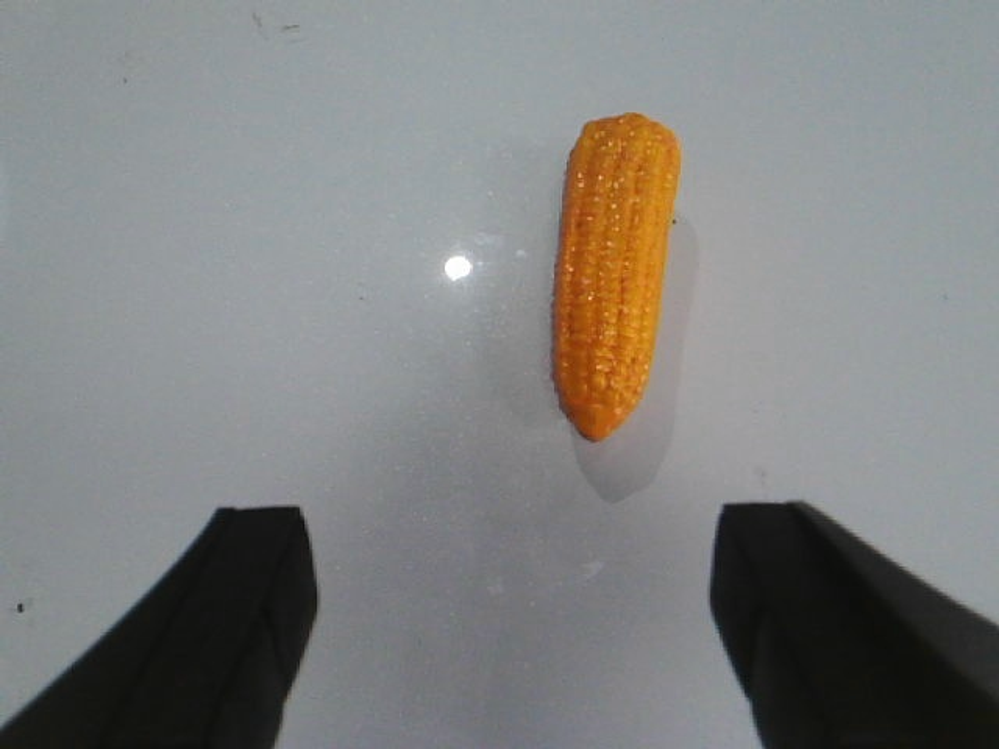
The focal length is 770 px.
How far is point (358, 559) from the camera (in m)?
0.291
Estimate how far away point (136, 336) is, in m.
0.342
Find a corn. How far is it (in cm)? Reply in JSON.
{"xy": [622, 175], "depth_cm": 29.8}
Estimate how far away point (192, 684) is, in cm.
7.6
